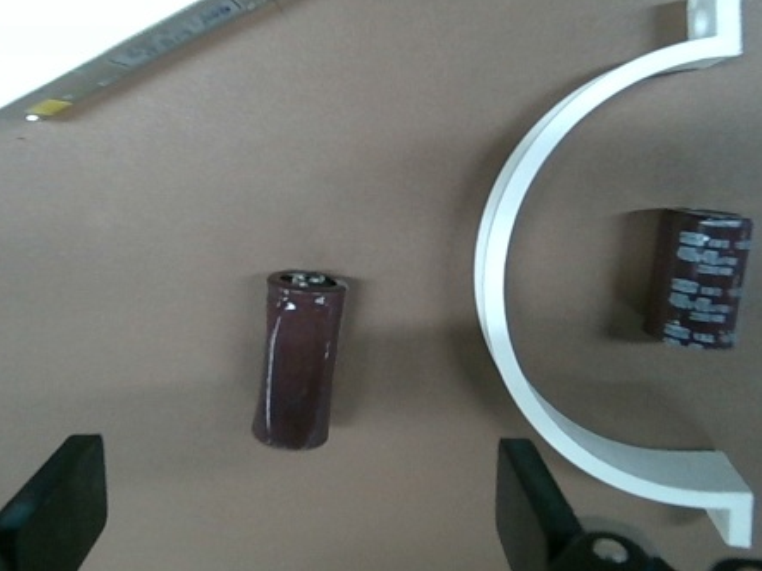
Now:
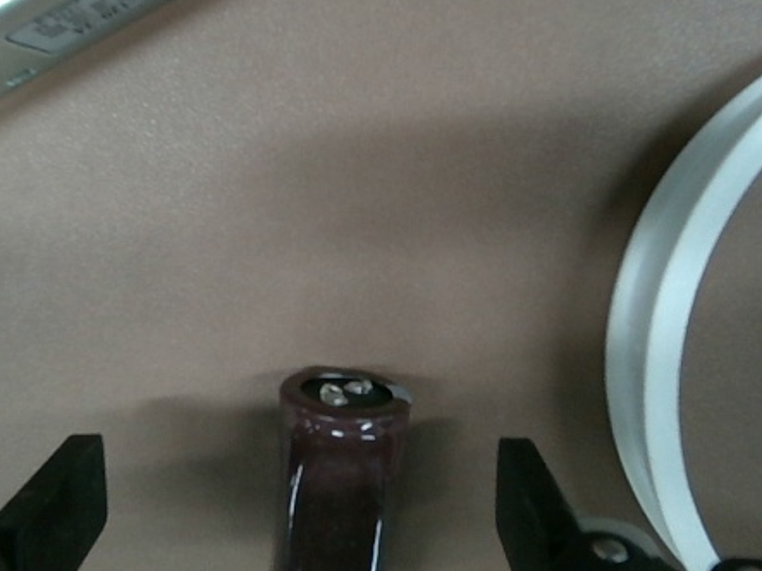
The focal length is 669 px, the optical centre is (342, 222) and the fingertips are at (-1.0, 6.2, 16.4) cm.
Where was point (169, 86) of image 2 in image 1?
[202, 88]
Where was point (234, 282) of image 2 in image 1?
[240, 214]
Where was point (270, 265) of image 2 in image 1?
[264, 204]
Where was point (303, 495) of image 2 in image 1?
[278, 339]
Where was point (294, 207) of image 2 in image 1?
[280, 167]
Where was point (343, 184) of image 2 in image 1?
[310, 154]
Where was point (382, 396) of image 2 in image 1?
[331, 283]
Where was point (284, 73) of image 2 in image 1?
[275, 82]
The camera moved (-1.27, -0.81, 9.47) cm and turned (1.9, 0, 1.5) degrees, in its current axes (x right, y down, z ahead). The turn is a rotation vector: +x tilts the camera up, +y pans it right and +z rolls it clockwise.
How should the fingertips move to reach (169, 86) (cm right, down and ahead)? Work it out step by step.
In image 1: (202, 88)
Lens distortion: small
Corrected for the turn = (202, 88) rotated by (-1.9, 0, -1.5) degrees = (200, 115)
Disparity in x = 200 - 169 = 31 px
Pixels from centre = 200 - 342 = -142 px
Depth = (focal length * move right - pixels from centre * move ahead) / disparity = (669 * (-1.27) - (-142) * 9.47) / 31 = (-849.63 - (-1344.74)) / 31 = 495.11 / 31 = 16.0 cm
Right of the camera = (x - centre x) * depth / focal length = (169 - 342) * 16.0 / 669 = -4.1 cm
Down from the camera = (y - centre y) * depth / focal length = (86 - 222) * 16.0 / 669 = -3.3 cm
Offset = (right, down, depth) - fingertips = (-4.1, -3.3, 16.0) - (-1.0, 6.2, 16.4) = (-3.1, -9.5, -0.4) cm
Between the fingers? no
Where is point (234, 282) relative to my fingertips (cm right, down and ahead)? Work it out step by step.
In image 1: (240, 214)
Lens distortion: small
Corrected for the turn = (240, 214) rotated by (-1.9, 0, -1.5) degrees = (240, 239)
Disparity in y = 239 - 282 = -43 px
Pixels from centre = 239 - 222 = 17 px
Depth = (focal length * move down - pixels from centre * move ahead) / disparity = (669 * (-0.81) - 17 * 9.47) / (-43) = (-541.89 - 160.99) / (-43) = -702.88 / (-43) = 16.3 cm
Right of the camera = (x - centre x) * depth / focal length = (234 - 342) * 16.3 / 669 = -2.6 cm
Down from the camera = (y - centre y) * depth / focal length = (282 - 222) * 16.3 / 669 = 1.5 cm
Offset = (right, down, depth) - fingertips = (-2.6, 1.5, 16.3) - (-1.0, 6.2, 16.4) = (-1.6, -4.7, -0.1) cm
Between the fingers? no
